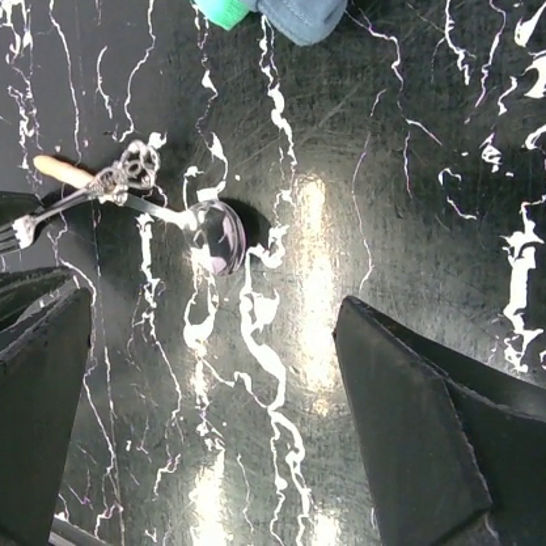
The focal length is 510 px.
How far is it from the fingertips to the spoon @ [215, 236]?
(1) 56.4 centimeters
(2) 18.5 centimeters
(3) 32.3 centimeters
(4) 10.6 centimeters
4
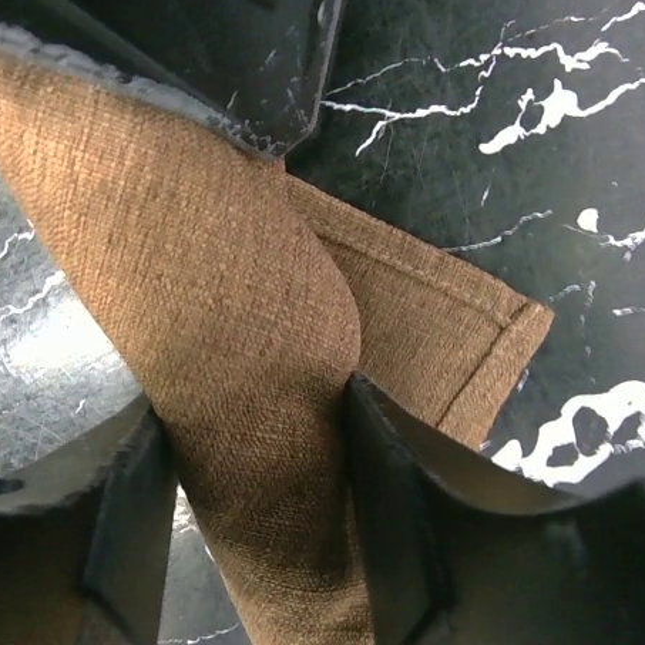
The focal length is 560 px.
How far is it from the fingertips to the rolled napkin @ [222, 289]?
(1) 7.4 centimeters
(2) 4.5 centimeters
2
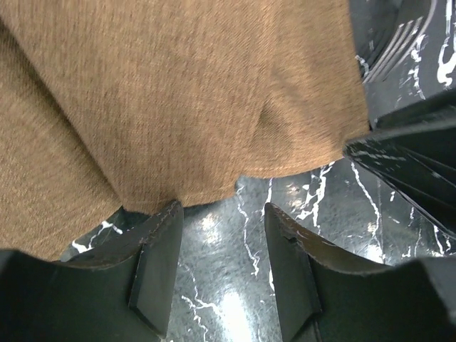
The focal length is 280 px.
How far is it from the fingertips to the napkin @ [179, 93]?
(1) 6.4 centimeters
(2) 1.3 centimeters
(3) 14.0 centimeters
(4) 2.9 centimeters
1
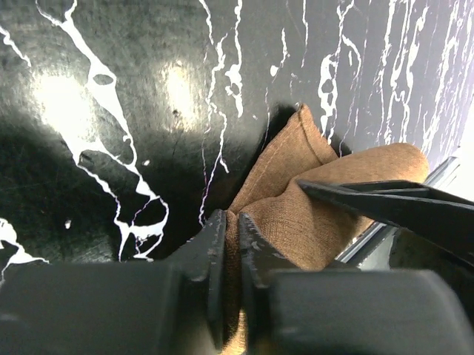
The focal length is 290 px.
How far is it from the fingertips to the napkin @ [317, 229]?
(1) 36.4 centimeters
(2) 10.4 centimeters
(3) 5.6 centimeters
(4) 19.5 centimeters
3
